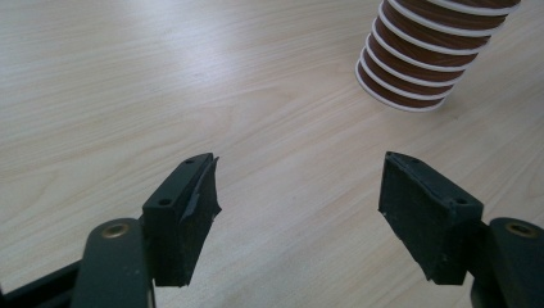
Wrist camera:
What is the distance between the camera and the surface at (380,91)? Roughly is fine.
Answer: approximately 241 mm
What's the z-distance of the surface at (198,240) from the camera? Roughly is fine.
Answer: approximately 81 mm
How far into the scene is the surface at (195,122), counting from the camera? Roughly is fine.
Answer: approximately 209 mm
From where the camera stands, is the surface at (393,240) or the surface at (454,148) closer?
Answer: the surface at (393,240)
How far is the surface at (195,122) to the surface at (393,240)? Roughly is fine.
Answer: approximately 157 mm
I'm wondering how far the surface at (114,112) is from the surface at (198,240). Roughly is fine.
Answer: approximately 168 mm
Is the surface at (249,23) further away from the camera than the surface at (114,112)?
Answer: yes
